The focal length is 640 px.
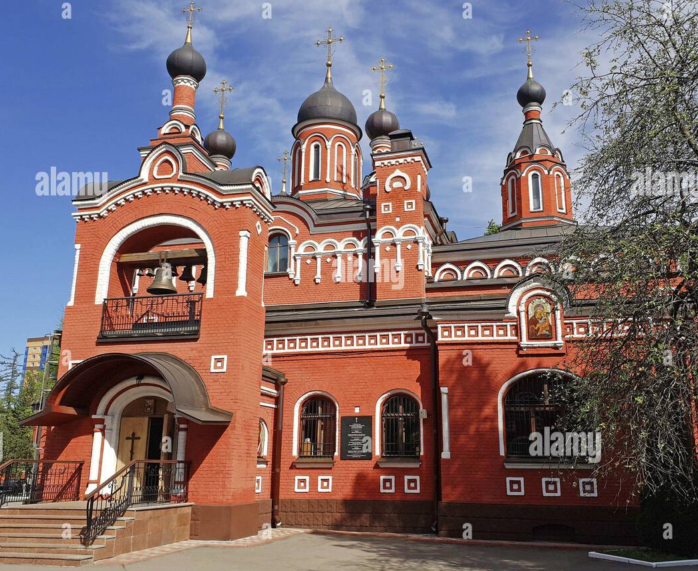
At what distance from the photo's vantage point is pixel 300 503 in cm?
1300

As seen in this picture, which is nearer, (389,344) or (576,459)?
(576,459)

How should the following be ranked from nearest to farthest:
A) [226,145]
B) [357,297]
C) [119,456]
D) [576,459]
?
[576,459]
[119,456]
[357,297]
[226,145]

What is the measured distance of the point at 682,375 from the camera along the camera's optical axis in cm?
611

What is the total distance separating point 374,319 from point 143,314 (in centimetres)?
466

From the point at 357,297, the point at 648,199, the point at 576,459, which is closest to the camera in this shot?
the point at 648,199

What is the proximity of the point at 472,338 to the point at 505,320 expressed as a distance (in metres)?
0.73

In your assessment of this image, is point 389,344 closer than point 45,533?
No

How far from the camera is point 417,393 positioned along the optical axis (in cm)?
1284

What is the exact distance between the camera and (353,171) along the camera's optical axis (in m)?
22.7

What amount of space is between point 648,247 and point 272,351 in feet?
30.5

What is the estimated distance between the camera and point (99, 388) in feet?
38.2

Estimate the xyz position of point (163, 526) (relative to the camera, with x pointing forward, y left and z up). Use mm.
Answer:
(9997, 2914, -3806)

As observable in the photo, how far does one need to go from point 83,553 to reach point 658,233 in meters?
8.10

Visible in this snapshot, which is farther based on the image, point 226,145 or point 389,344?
point 226,145

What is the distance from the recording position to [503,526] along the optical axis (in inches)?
448

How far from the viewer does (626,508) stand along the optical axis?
33.6 ft

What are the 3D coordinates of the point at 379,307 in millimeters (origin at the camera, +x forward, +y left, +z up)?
(15078, -717, -534)

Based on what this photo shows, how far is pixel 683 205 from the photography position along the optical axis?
6.47 metres

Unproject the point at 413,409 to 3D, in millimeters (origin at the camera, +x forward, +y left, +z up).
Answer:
(12915, -1328, -2539)

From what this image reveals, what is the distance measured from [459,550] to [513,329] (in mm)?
4265

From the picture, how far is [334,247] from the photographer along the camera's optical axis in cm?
1718

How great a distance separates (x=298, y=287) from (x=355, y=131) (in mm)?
8229
